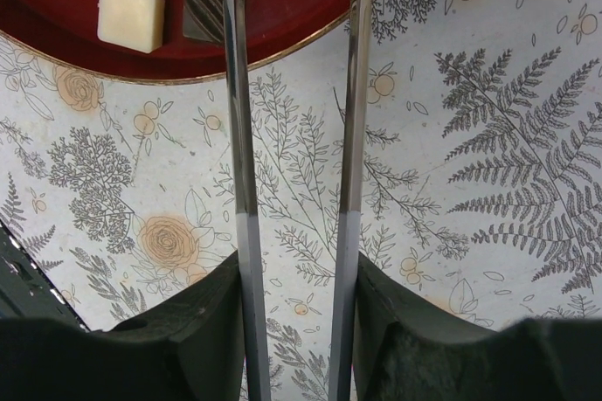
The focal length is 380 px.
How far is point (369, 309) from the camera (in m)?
0.092
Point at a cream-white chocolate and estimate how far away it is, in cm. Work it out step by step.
Location: (131, 11)
Edge pixels: (98, 23), (162, 23)
Size in pixels = 162 - 98 = 64 px
True size: about 3.0 cm
Depth = focal length * true size / size in pixels = 380 * 3.0 / 64 = 17.8 cm
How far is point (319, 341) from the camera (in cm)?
26.1
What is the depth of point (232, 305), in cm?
10.0
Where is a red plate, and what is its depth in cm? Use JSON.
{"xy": [48, 20], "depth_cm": 19.1}
